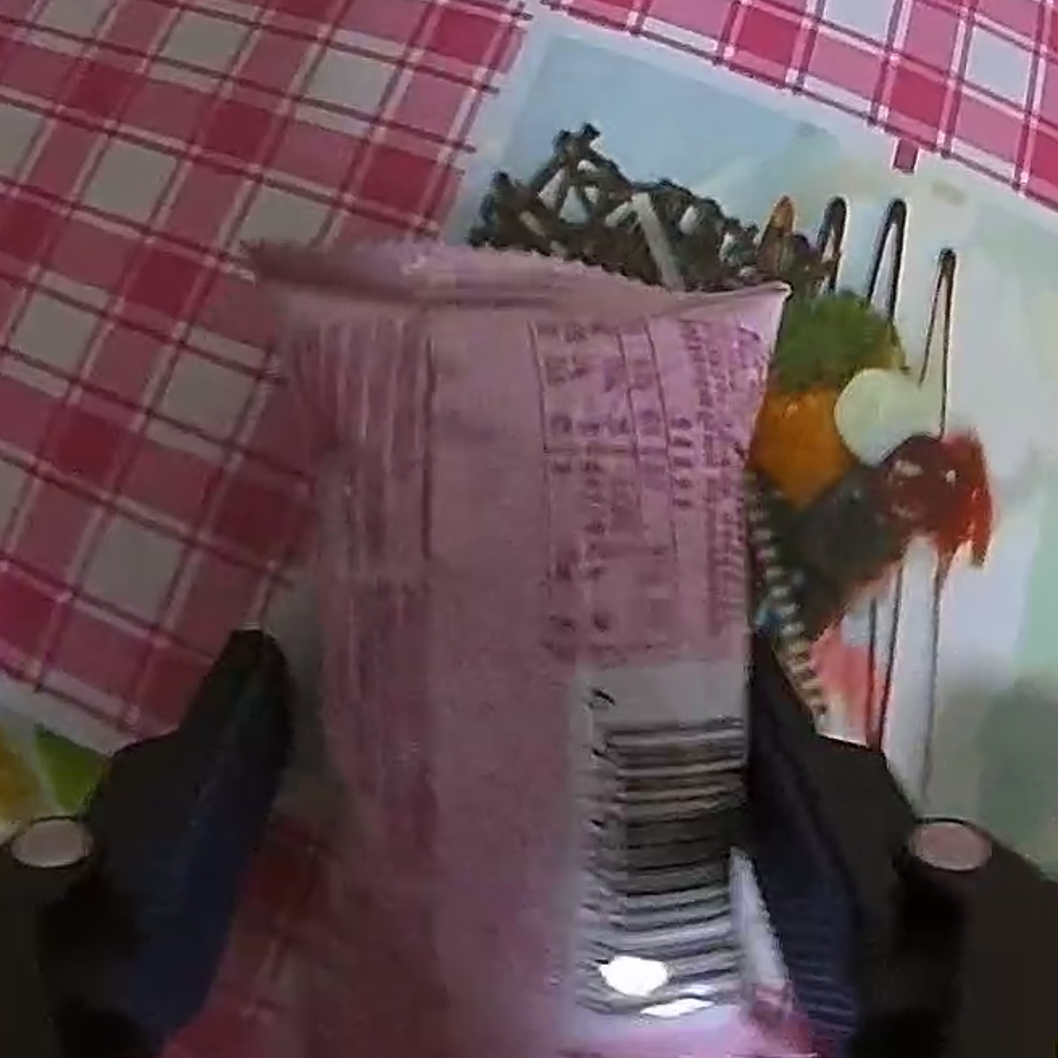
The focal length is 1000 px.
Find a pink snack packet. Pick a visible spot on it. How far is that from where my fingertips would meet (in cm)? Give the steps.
Where the fingertips would meet: at (498, 667), depth ≈ 12.9 cm
Pink snack packet: at (531, 570), depth ≈ 9.3 cm
Forward = object depth - fingertip depth = 9.3 - 12.9 = -3.6 cm
Right of the fingertips ≈ 0.3 cm
Down from the fingertips ≈ -2.0 cm
Straight-line distance = √(forward² + right² + down²) = √((-3.6)² + 0.3² + (-2.0)²) = 4.1 cm
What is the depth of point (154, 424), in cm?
13.2
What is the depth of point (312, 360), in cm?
10.6
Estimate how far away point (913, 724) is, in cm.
12.3
